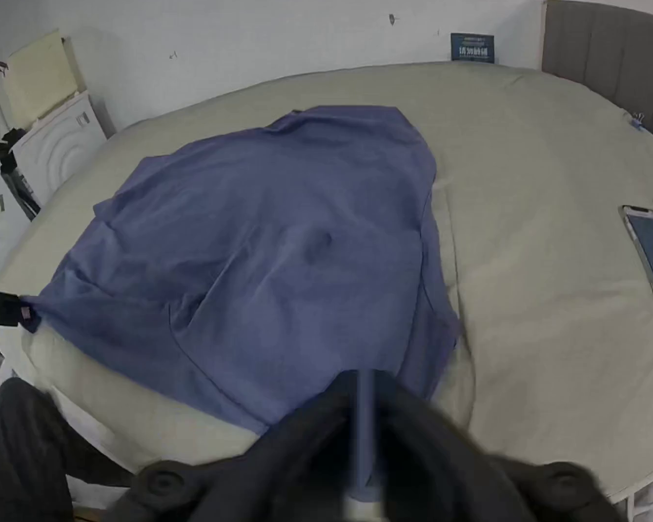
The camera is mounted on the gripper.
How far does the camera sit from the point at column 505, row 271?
20.1 centimetres
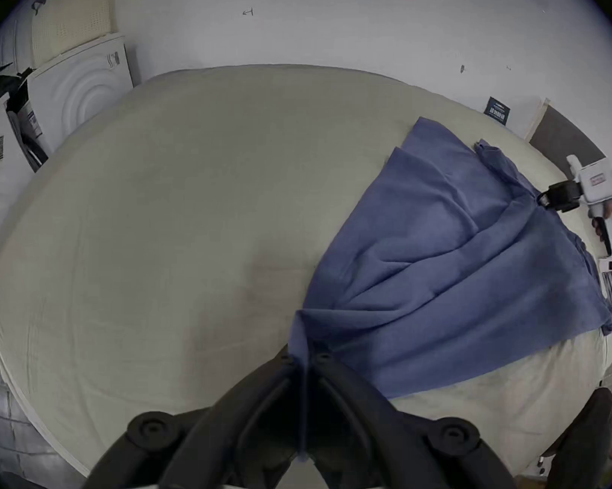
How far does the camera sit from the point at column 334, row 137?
25.4 centimetres
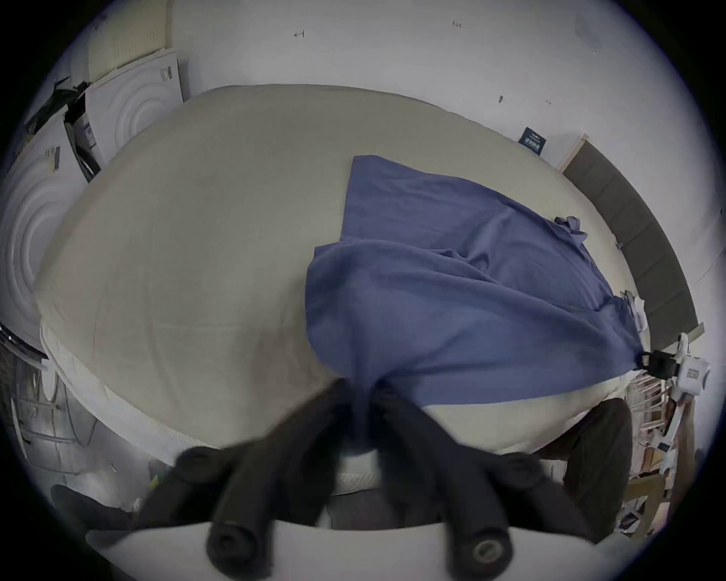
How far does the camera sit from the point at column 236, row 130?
30.8 centimetres
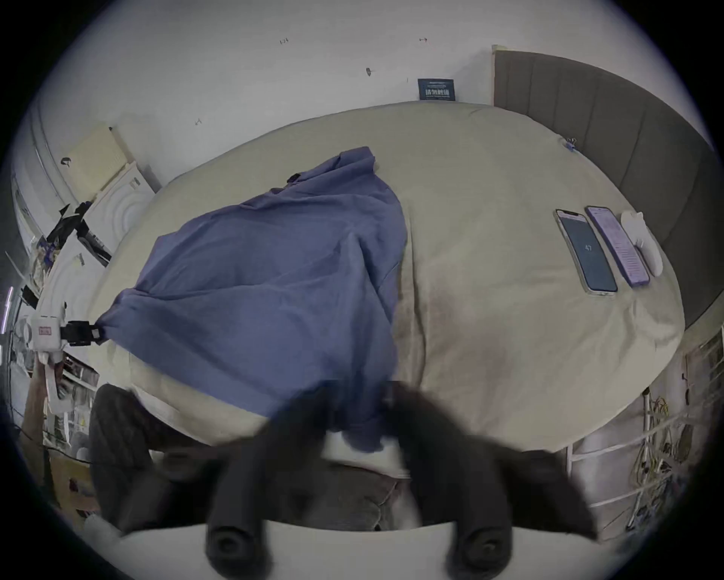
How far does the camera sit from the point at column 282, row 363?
17.3 centimetres
